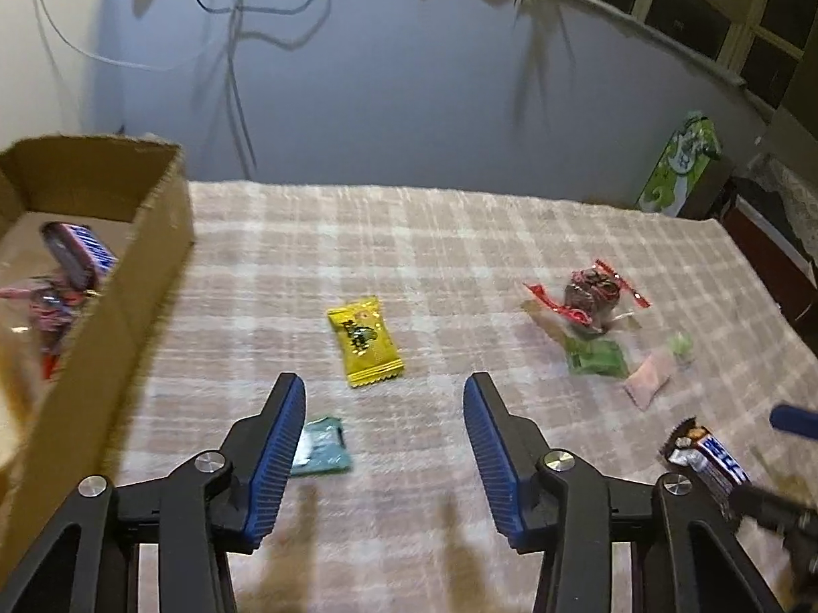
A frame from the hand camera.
> Determine whether the teal packet located at <319, 452> or the cardboard box located at <92, 177> is closer to the camera.
A: the teal packet
B: the cardboard box
A
> Quick check: width of the yellow candy packet located at <372, 359>?
A: 4 inches
B: 2 inches
C: 7 inches
D: 1 inch
D
> The teal packet located at <319, 452> to the yellow candy packet located at <372, 359>, how far? [inches] Round it.
2 inches.
